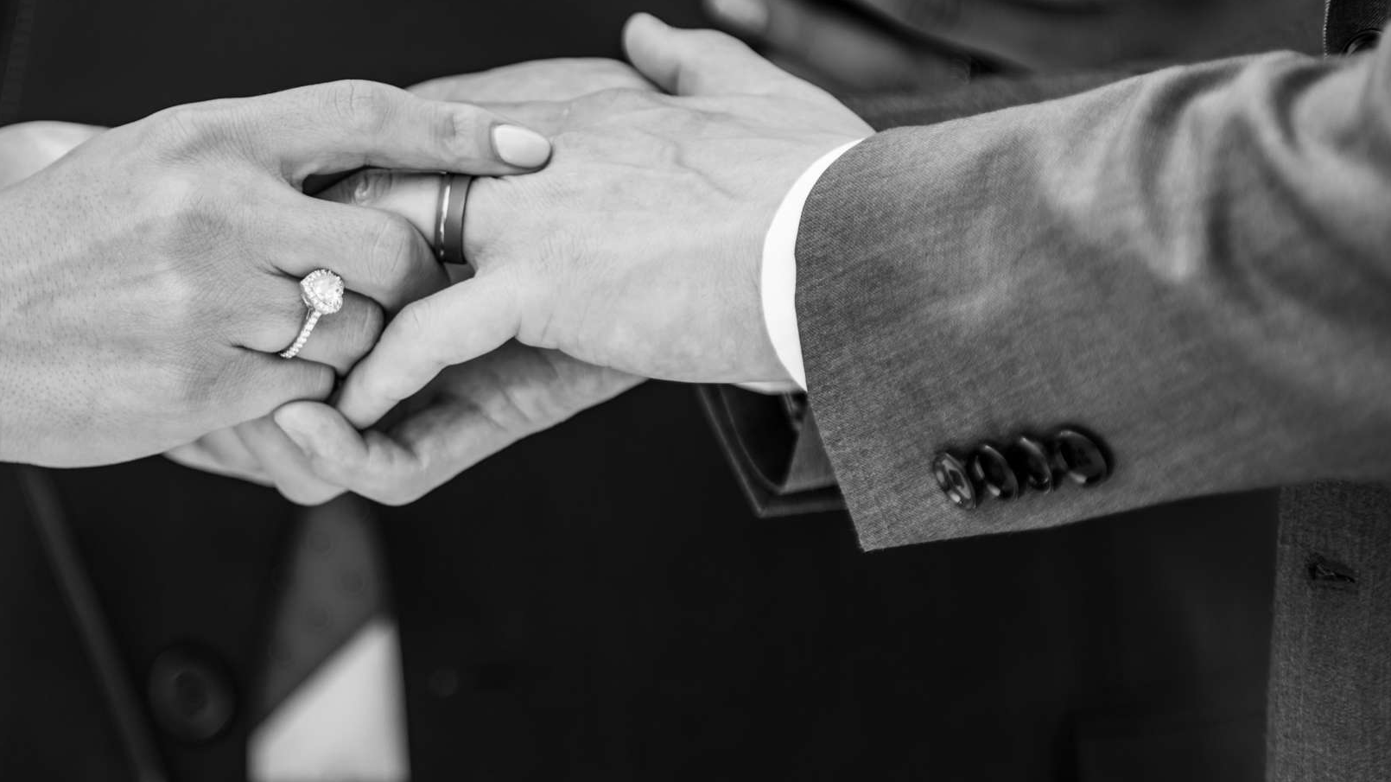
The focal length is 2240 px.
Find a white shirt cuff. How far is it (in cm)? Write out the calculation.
Location: (785, 268)
Edges: (796, 386), (812, 162)
Apparent size = √((812 - 796)² + (386 - 162)²) = 225 px
True size ≈ 5.8 cm
Depth = focal length · true size / apparent size = 2240 · 5.8 / 225 = 57.7 cm
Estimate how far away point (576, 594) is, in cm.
74.9
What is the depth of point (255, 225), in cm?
60.6
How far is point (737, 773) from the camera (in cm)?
74.9
